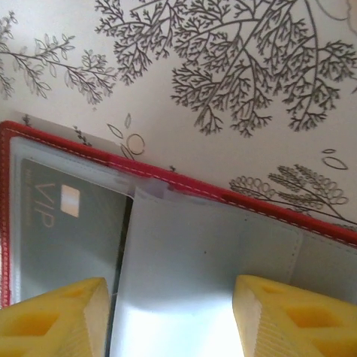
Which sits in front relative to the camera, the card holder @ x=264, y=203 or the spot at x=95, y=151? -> card holder @ x=264, y=203
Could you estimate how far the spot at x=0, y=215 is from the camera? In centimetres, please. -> 14.6
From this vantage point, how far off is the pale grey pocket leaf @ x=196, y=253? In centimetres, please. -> 9.4
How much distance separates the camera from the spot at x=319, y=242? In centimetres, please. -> 8.2
